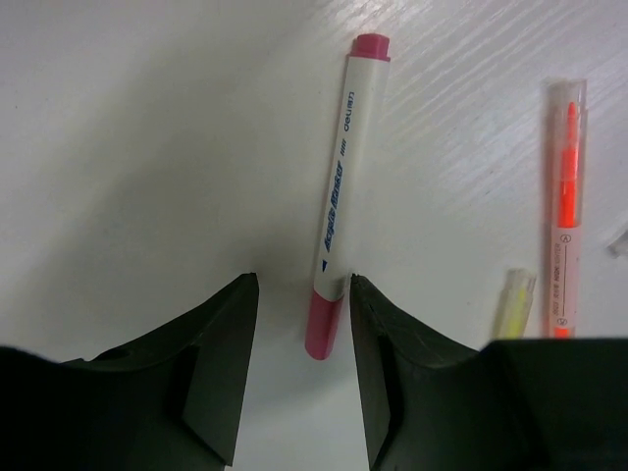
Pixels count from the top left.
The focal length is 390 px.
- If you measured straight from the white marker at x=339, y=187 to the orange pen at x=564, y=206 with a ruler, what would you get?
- 0.087 metres
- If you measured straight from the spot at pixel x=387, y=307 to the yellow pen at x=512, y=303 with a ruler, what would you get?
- 0.089 metres
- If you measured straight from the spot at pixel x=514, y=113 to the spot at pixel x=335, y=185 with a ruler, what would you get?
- 0.068 metres
